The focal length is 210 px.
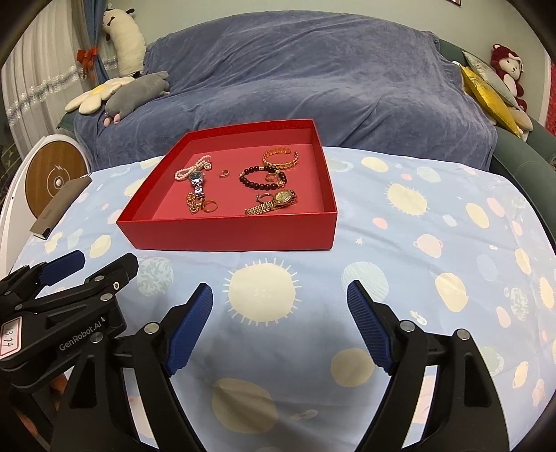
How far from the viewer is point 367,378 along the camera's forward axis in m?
0.124

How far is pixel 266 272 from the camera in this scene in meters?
0.200

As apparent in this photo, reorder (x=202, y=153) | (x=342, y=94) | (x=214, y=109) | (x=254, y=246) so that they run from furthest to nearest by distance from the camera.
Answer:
(x=214, y=109)
(x=342, y=94)
(x=202, y=153)
(x=254, y=246)

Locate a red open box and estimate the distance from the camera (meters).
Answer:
(229, 236), 0.201 meters

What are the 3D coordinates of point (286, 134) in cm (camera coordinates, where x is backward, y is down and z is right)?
(-35.6, -16.3, 1.4)

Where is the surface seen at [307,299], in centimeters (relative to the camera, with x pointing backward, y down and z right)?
(-17.9, 6.4, 2.5)

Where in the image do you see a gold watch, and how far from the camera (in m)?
(275, 203), 0.253 m

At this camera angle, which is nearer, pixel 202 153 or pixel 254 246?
pixel 254 246

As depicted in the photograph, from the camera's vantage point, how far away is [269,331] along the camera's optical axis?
160 millimetres

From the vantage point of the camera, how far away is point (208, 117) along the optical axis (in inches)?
28.64

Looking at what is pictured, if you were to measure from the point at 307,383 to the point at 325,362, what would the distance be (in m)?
0.022

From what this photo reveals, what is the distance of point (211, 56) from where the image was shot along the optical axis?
92.9cm

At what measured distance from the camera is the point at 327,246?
0.670 feet

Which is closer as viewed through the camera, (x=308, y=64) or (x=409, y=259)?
(x=409, y=259)

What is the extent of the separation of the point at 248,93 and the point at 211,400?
0.888m

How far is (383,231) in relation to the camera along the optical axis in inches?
8.77

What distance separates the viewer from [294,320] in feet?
0.545

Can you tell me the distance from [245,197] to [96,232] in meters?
0.259

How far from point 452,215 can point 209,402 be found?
0.357 m
